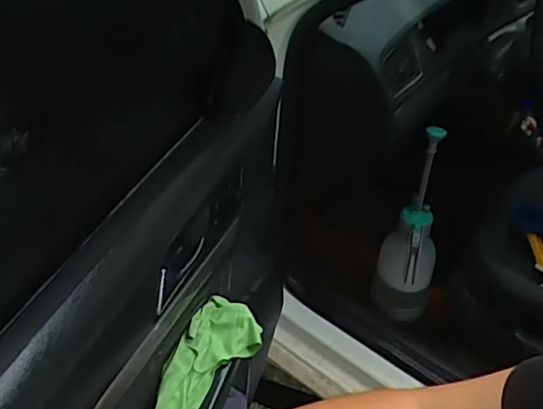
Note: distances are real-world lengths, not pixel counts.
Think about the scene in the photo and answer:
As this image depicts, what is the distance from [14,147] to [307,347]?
0.76 m

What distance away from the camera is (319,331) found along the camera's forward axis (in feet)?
3.96

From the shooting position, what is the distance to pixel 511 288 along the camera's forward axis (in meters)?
1.01

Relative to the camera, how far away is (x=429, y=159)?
45.12 inches

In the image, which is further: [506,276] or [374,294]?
[374,294]

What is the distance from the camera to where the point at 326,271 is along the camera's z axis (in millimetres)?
1252

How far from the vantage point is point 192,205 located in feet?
2.08

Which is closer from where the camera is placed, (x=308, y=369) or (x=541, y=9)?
(x=541, y=9)

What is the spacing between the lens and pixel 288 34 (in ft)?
2.96

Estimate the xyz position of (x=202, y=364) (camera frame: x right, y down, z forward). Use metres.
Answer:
(-0.082, 0.190, 0.666)

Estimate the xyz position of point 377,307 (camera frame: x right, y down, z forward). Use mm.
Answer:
(240, 233, 1271)

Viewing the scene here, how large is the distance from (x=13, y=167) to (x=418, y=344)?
86.1 cm

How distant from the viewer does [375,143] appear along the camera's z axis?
4.202 feet

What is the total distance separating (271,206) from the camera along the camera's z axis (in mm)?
1133

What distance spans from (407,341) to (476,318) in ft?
0.60

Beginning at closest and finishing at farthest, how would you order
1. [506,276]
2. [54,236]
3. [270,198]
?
[54,236]
[506,276]
[270,198]

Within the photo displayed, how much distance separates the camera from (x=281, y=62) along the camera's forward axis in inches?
40.99

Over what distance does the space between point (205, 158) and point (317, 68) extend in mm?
482

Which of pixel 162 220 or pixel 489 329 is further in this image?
pixel 489 329

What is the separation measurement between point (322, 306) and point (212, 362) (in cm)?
59.4

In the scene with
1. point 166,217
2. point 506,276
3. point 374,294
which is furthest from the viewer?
point 374,294

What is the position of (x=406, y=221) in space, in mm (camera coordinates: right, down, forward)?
(289, 37, 1197)

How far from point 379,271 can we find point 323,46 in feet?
1.80
